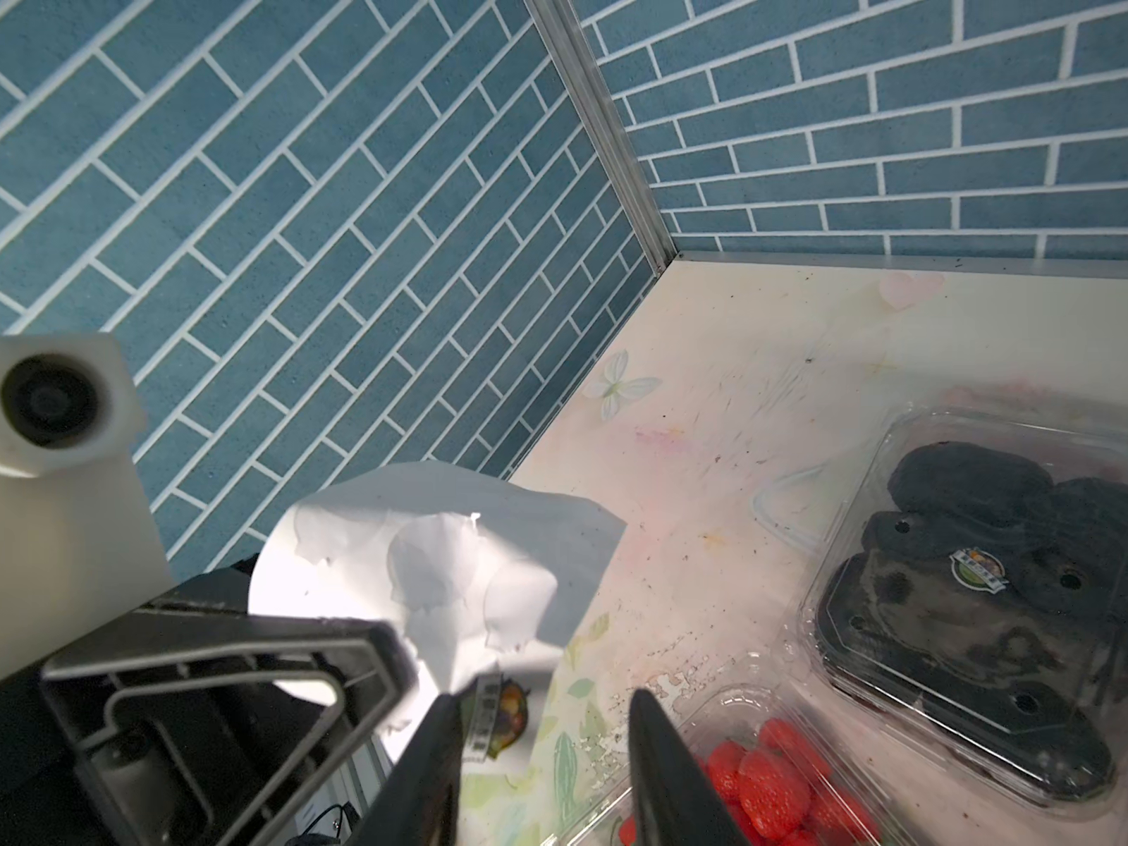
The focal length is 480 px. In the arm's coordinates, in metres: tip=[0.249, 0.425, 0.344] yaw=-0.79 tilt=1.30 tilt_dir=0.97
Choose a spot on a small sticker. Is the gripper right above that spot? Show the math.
Small sticker: at (977, 568)
Where the gripper would land: (533, 710)
Gap right in the image ≈ 0.136 m
Gap up in the image ≈ 0.110 m
Image right, in the arm's axes = (cos(yaw), sin(yaw)) = (cos(-0.79), sin(-0.79)) = (0.704, -0.710)
Image up, in the arm's axes = (-sin(yaw), cos(yaw)) = (0.710, 0.704)
Move = gap right · image right + gap up · image up = 0.136 · (0.704, -0.710) + 0.110 · (0.710, 0.704) = (0.174, -0.019) m
Target = tip + move = (0.249, 0.425) + (0.174, -0.019) = (0.423, 0.406) m
Length of the move = √(0.174² + (-0.019)²) = 0.175 m
Lined up (within 0.02 m)? 0.175 ≥ 0.02, so no
